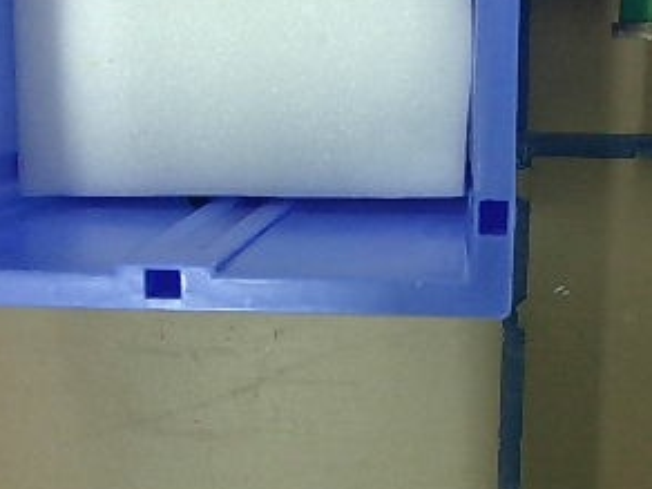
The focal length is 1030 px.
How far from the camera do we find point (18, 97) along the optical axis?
41.0 cm

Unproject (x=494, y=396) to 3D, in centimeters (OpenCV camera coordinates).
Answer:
(7.3, 6.6, 44.2)

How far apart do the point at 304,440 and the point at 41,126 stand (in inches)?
6.74

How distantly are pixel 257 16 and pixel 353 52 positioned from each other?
0.038 m

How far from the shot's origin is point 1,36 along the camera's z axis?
0.398m

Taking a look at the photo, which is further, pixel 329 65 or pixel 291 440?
pixel 291 440

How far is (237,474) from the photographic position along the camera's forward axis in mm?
466

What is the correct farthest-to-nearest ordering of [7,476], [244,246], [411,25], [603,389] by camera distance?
[7,476] > [603,389] > [411,25] > [244,246]

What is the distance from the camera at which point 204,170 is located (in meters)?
0.405

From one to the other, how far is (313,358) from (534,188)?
0.394ft

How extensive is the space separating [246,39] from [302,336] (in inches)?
5.14

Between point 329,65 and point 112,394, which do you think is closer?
point 329,65

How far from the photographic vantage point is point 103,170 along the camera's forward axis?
41.1cm

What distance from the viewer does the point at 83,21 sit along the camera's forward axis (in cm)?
40.3

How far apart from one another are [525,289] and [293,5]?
15.0 centimetres

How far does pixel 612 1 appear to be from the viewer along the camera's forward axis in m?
0.404

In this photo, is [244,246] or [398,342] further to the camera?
[398,342]

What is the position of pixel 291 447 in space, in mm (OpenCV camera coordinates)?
(-15, 90, 460)

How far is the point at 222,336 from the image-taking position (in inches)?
17.93

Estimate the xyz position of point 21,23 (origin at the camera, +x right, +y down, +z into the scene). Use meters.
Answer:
(-0.113, -0.083, 0.406)

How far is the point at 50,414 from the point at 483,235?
0.258 m

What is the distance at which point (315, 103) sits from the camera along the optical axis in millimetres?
395

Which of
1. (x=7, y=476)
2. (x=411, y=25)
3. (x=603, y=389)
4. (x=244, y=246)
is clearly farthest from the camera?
(x=7, y=476)
